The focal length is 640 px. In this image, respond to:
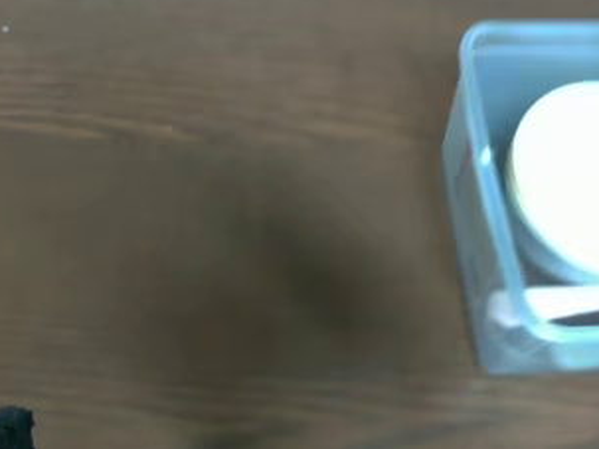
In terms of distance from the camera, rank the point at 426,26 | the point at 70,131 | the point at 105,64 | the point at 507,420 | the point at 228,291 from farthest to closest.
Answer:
the point at 426,26
the point at 105,64
the point at 70,131
the point at 228,291
the point at 507,420

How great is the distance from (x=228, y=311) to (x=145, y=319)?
0.046 meters

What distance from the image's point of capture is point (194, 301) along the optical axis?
1.219 ft

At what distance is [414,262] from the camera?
0.389 metres

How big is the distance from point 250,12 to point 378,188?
0.177 meters

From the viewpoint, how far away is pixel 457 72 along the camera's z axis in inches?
18.34

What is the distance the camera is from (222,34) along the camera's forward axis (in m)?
0.472

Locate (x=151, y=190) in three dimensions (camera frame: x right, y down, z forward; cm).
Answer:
(-9.2, -2.1, 40.6)

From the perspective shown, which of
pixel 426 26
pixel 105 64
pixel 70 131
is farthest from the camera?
pixel 426 26

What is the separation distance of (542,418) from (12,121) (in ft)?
1.223

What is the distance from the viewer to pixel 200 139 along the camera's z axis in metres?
0.426

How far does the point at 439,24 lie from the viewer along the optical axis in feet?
1.599

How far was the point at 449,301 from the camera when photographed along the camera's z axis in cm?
37.7

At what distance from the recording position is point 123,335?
360 millimetres

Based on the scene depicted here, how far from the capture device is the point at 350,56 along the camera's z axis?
1.533ft

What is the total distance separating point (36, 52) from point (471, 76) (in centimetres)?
30.5

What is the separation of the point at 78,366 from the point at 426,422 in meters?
0.189

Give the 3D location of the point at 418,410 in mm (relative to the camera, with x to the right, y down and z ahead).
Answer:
(64, 100, 345)

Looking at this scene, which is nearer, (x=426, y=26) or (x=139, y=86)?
(x=139, y=86)

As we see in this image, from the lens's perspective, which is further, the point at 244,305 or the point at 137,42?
the point at 137,42

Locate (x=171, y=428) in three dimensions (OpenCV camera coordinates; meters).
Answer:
(-0.066, 0.105, 0.337)

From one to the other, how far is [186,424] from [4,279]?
0.135 m

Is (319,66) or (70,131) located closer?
(70,131)
